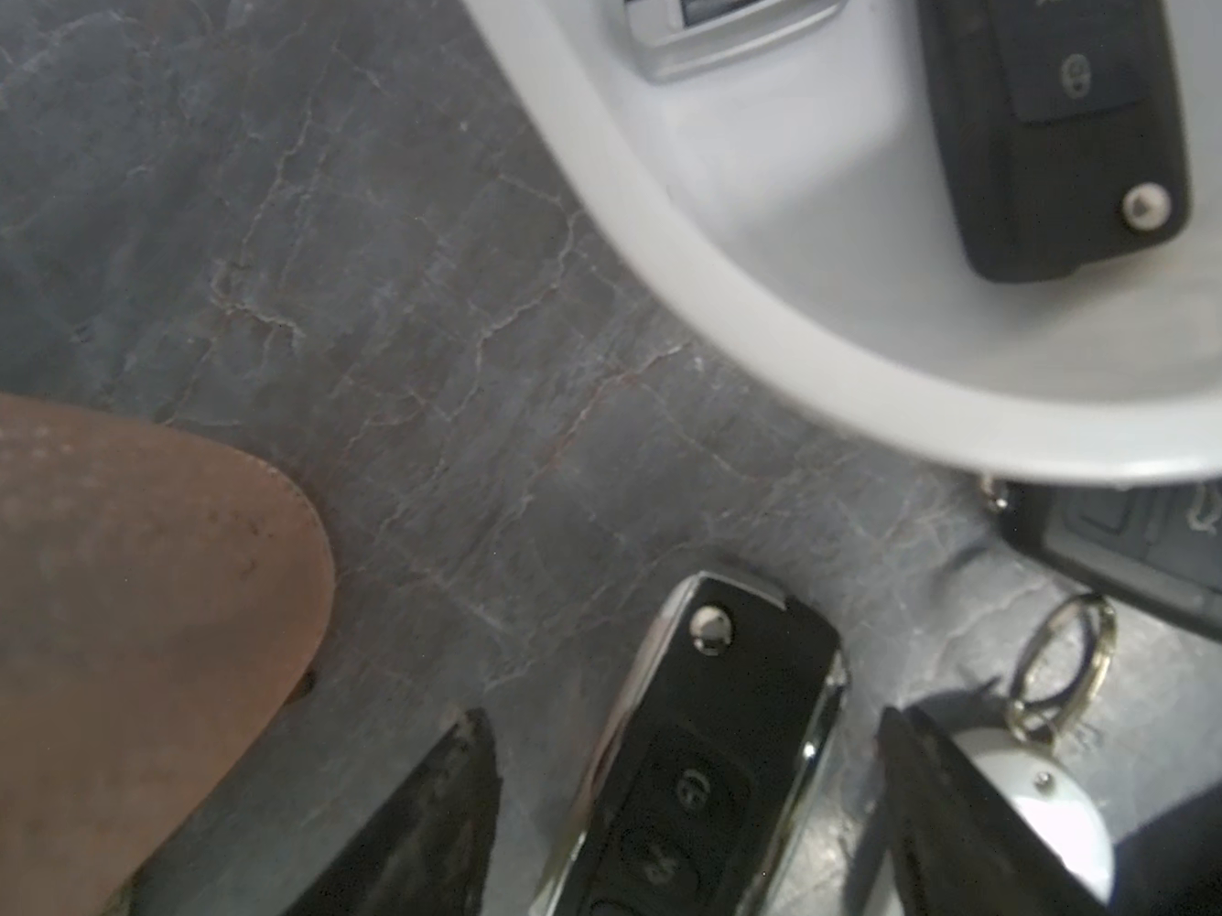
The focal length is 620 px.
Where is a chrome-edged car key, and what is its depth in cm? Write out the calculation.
Location: (692, 803)
Edges: (601, 736), (801, 819)
Span in the image = sqrt((801 - 601)^2 + (819 - 736)^2) = 217 px
Real span ≈ 3.3 cm
Distance from the camera = focal length * real span / span in the image = 620 * 3.3 / 217 = 9.4 cm
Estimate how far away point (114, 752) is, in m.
0.066
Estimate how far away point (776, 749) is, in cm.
9.3
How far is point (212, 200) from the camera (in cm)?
12.2
